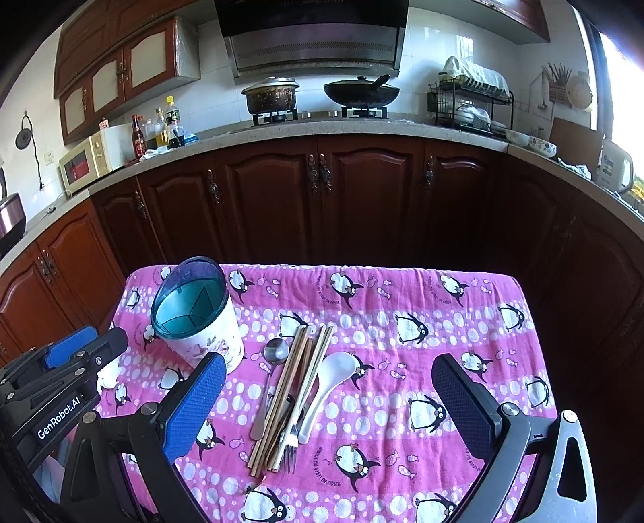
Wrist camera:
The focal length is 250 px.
Q: Where along the depth axis is the spot at pixel (180, 112), counting from the camera?
A: approximately 103.1 cm
Q: Farther one, the spot at pixel (201, 219) or the spot at pixel (228, 158)?
A: the spot at pixel (201, 219)
Q: Looking at this photo, is the spot at pixel (283, 326) farther from the camera than the spot at pixel (394, 434)? Reply YES or NO.
A: YES
Q: Depth of the spot at pixel (126, 256) from the viewer?
A: approximately 102.8 cm
Q: Tell me the distance from the viewpoint to the spot at pixel (200, 337).
A: approximately 26.4 cm
